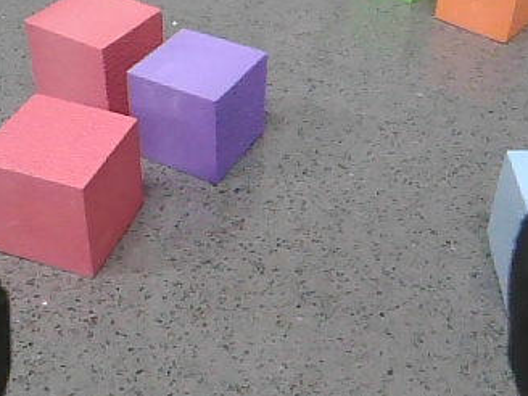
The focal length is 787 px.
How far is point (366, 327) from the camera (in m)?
0.382
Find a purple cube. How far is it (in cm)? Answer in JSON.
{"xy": [198, 98], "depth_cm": 43.1}
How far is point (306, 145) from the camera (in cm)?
49.5
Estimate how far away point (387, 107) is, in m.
0.532
